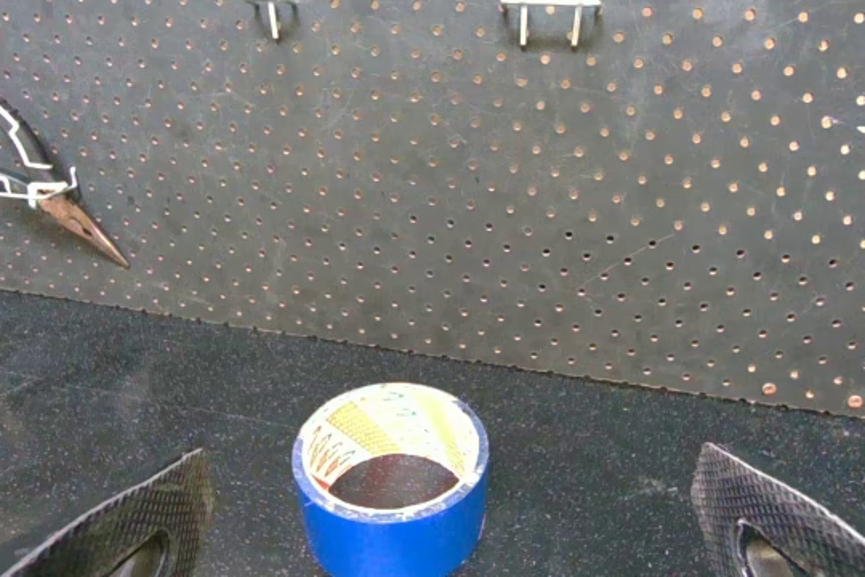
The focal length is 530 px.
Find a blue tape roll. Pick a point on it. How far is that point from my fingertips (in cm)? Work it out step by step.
Where the fingertips would meet: pixel (455, 454), depth ~ 9.9 cm
Blue tape roll: pixel (415, 539), depth ~ 22.1 cm
Forward = object depth - fingertip depth = 22.1 - 9.9 = 12.2 cm
Right of the fingertips ~ -1.6 cm
Down from the fingertips ~ 7.3 cm
Distance = sqrt(forward**2 + right**2 + down**2) = sqrt(12.2**2 + (-1.6)**2 + 7.3**2) = 14.3 cm
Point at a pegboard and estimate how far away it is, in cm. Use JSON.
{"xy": [651, 207], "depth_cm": 31.4}
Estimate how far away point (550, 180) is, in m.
0.322
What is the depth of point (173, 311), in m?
0.430
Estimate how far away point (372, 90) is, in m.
0.324
